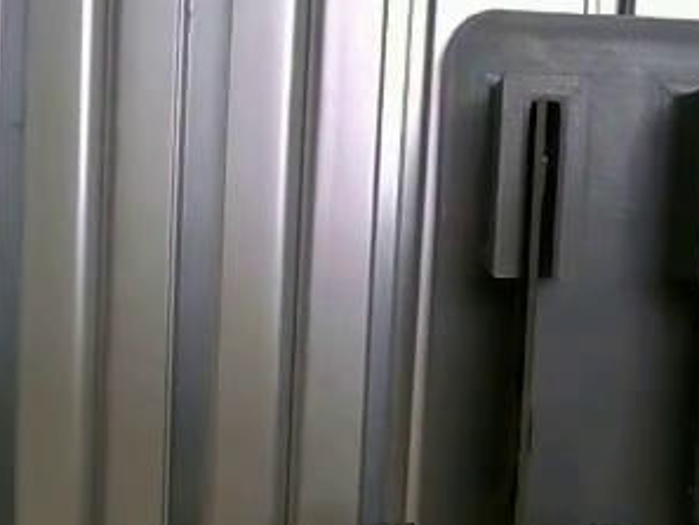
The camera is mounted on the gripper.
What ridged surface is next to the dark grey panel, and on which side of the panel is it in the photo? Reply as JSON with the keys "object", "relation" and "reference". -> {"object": "silvery surface with vertical ridges", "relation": "next to, on the left of", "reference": "dark grey panel"}
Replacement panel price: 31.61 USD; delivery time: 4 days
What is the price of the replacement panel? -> 31.61 USD
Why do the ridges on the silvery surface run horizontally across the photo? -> They don't; they run vertically.
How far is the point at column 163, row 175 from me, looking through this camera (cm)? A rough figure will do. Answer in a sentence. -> That's 19 cm.
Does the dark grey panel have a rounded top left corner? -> Yes, the panel's top left corner is rounded.
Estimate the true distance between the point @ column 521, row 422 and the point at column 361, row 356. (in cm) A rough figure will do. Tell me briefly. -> Just about 3 cm.
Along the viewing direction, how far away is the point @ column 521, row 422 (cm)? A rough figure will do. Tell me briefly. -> Roughly 18 cm.
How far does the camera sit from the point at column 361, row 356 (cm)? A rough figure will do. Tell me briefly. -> Maybe 18 cm.
